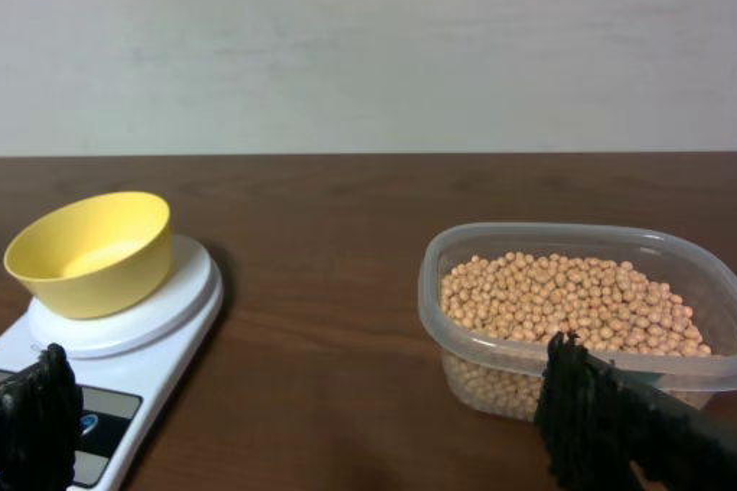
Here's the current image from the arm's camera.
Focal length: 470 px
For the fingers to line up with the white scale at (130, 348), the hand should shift 114 mm left.
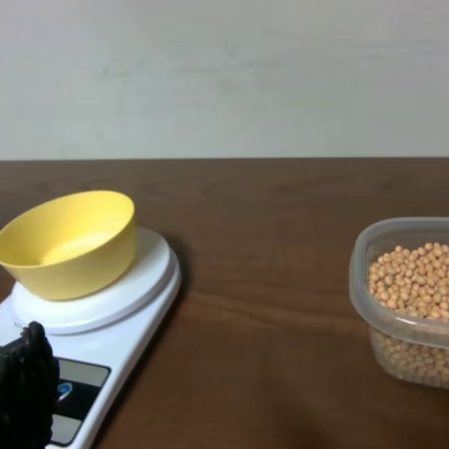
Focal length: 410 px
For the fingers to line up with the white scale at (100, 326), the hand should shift 114 mm left.
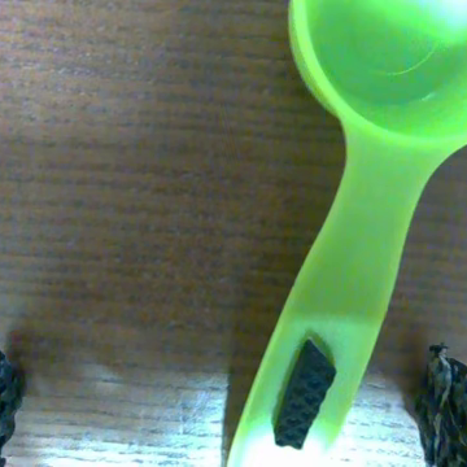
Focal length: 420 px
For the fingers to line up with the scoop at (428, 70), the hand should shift 42 mm right.
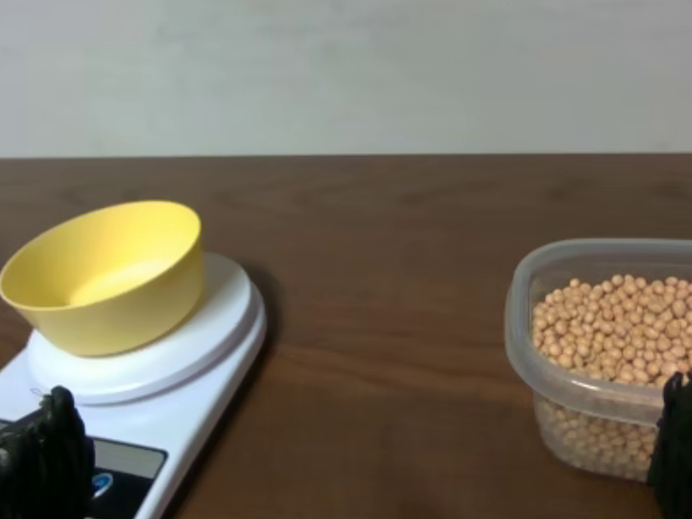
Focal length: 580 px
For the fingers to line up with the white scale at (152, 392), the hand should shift 114 mm left.
